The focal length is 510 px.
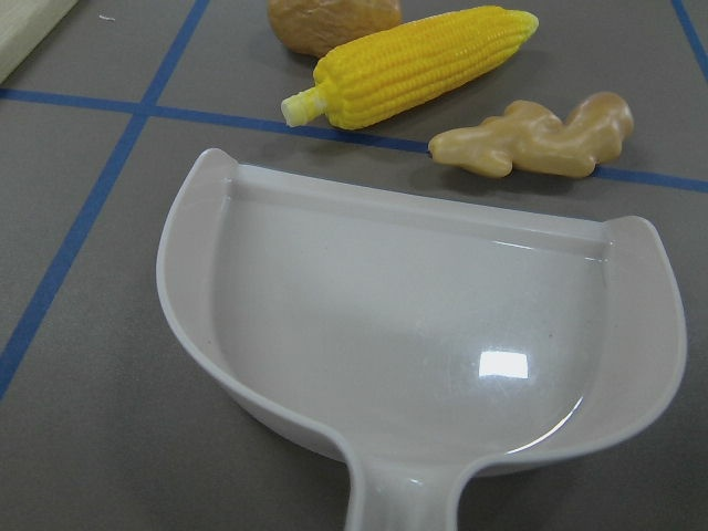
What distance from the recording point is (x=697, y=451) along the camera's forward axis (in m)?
0.227

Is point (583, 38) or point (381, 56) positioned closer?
point (381, 56)

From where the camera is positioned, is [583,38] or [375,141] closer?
[375,141]

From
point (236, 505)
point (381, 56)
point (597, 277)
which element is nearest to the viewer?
point (236, 505)

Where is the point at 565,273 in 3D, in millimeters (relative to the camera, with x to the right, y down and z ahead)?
(113, 3, 275)

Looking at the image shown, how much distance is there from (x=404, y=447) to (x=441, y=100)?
23.7cm

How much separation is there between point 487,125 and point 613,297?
0.390 ft

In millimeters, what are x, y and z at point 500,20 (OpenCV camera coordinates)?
(98, -167, 346)

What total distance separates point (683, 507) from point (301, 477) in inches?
6.28

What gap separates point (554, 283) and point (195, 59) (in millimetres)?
281

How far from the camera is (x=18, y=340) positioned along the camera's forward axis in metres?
0.235

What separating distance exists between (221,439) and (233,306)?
2.49 inches

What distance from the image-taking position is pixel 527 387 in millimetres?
237

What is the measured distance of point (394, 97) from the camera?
308 millimetres

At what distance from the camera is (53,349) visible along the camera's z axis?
23.4cm

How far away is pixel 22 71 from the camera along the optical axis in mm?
340

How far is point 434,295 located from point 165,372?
133 mm

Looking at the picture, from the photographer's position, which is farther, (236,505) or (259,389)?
(259,389)

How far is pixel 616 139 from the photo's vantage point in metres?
0.308

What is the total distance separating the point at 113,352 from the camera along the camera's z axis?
0.235 m

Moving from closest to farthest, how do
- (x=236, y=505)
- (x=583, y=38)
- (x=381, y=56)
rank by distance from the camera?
(x=236, y=505)
(x=381, y=56)
(x=583, y=38)

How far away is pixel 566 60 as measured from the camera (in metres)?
0.389

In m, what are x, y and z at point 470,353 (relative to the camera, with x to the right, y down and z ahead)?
(0.055, 0.040, 0.245)
